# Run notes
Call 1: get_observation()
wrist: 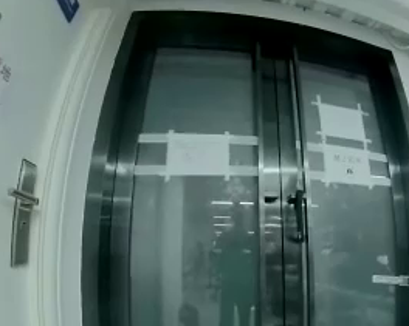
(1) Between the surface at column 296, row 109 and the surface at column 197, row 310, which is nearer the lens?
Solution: surface at column 197, row 310
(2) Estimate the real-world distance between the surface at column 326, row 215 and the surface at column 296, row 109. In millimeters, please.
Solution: 605
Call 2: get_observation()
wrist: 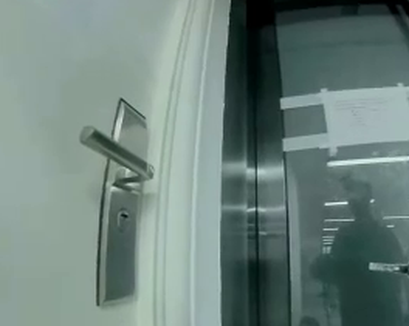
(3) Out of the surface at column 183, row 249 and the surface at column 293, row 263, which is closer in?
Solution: surface at column 183, row 249
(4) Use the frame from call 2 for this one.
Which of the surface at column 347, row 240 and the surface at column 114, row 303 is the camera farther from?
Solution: surface at column 347, row 240
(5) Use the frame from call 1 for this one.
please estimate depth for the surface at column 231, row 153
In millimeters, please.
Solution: 1209
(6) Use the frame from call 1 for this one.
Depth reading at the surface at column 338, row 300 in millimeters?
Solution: 879
